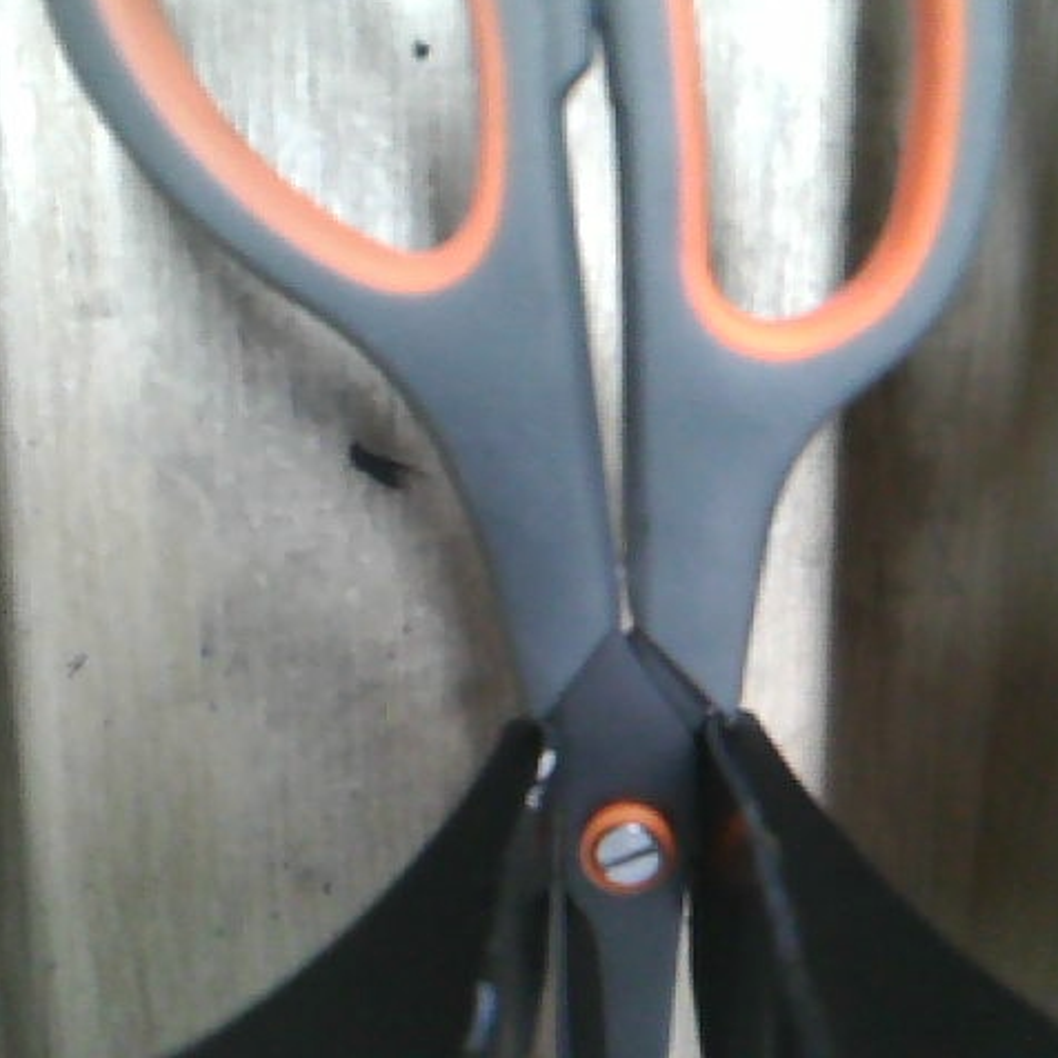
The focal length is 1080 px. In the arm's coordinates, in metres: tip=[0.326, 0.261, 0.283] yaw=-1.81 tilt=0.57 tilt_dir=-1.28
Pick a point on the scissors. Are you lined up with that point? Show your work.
Scissors: at (630, 812)
Going straight down, the gripper lands at: (637, 796)
Error right in the image ~ -0.004 m
Error up in the image ~ 0.001 m
Image right, in the arm's axes = (cos(yaw), sin(yaw)) = (cos(-1.81), sin(-1.81)) = (-0.237, -0.972)
Image up, in the arm's axes = (-sin(yaw), cos(yaw)) = (0.972, -0.237)
Move = error right * image right + error up * image up = -0.004 * (-0.237, -0.972) + 0.001 * (0.972, -0.237) = (0.002, 0.004) m
Target = tip + move = (0.326, 0.261) + (0.002, 0.004) = (0.328, 0.265) m
Length of the move = sqrt(0.002**2 + 0.004**2) = 0.004 m
Lined up (within 0.02 m)? 0.004 < 0.02, so yes
